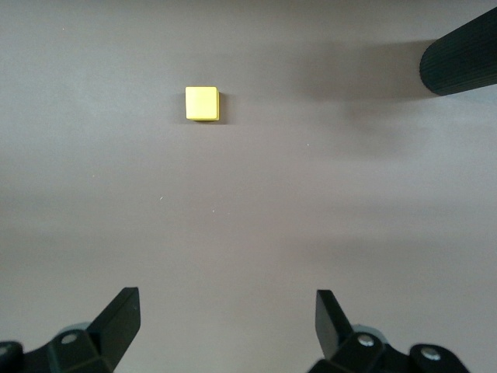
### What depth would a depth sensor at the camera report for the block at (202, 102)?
47.9 cm

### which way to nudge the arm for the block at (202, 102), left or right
Left

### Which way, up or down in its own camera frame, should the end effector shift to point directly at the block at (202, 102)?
Up

